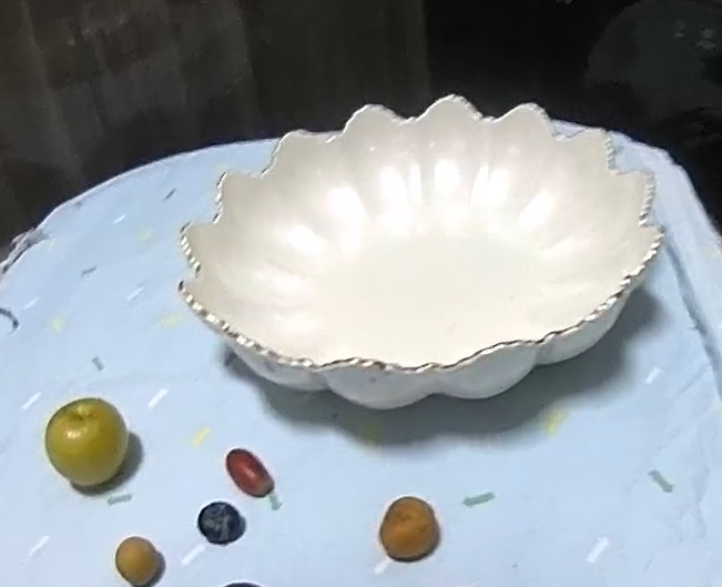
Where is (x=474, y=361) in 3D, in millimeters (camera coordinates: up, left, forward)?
(-29, -49, 290)

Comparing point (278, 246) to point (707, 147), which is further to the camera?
point (707, 147)

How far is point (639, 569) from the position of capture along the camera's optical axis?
263 millimetres

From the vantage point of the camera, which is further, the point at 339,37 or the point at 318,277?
the point at 339,37

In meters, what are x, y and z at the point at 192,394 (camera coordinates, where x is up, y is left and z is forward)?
(-0.058, 0.102, 0.399)

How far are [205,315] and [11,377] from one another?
0.187m

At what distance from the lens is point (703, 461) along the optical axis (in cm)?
29.9

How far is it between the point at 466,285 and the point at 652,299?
0.386 feet

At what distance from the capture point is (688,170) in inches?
22.60

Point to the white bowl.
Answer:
(424, 354)

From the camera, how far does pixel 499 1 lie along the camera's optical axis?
0.682 meters

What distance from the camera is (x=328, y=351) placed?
1.304ft

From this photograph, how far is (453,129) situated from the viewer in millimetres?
499

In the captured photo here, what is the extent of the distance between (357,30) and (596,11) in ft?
1.068

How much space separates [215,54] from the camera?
28.67 inches

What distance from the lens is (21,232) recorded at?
69.2 cm

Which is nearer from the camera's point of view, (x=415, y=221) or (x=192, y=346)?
(x=192, y=346)

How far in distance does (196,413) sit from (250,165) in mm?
293
